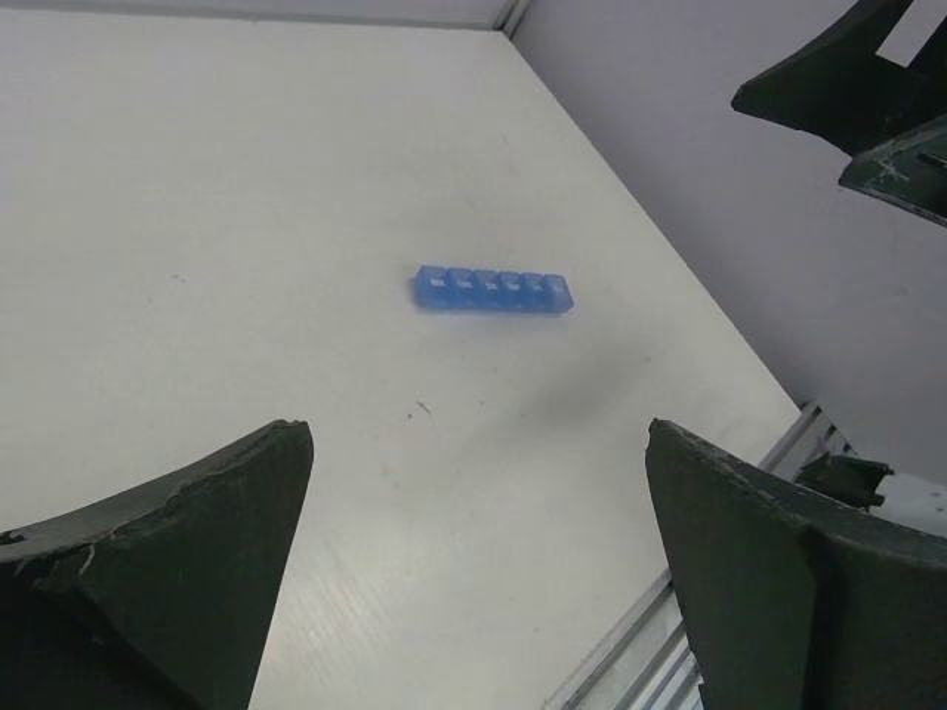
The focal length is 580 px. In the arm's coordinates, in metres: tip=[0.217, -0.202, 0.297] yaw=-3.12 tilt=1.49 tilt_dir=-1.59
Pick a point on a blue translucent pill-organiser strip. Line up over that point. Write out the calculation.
Blue translucent pill-organiser strip: pixel (441, 289)
Spot straight below the gripper: (265, 616)
Error right in the image ~ 0.092 m
Error up in the image ~ 0.281 m
Image right, in the arm's axes = (cos(yaw), sin(yaw)) = (cos(-3.12), sin(-3.12)) = (-1.000, -0.022)
Image up, in the arm's axes = (-sin(yaw), cos(yaw)) = (0.022, -1.000)
Move = error right * image right + error up * image up = 0.092 * (-1.000, -0.022) + 0.281 * (0.022, -1.000) = (-0.086, -0.283) m
New position = tip + move = (0.217, -0.202) + (-0.086, -0.283) = (0.131, -0.485) m
Length of the move = sqrt((-0.086)**2 + (-0.283)**2) = 0.296 m
Lined up before moving (within 0.02 m)? 0.296 >= 0.02, so no
